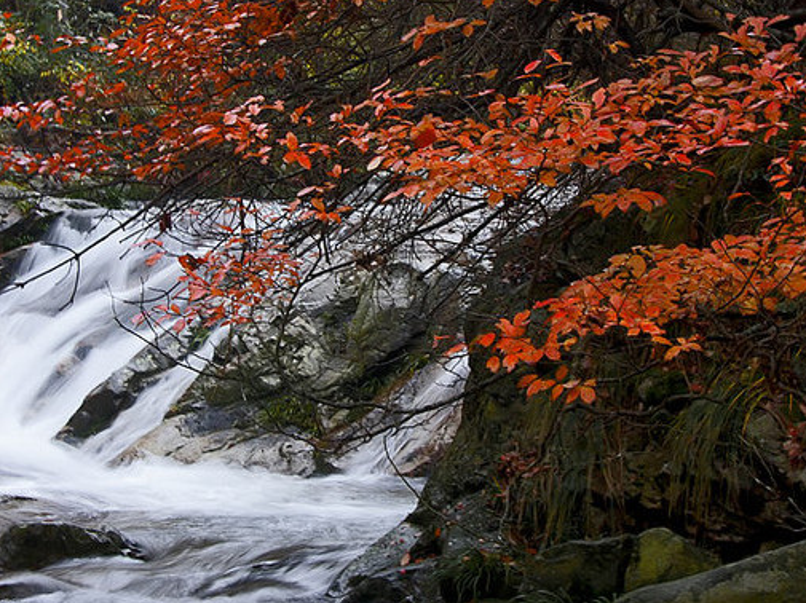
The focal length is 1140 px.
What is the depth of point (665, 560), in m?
4.520
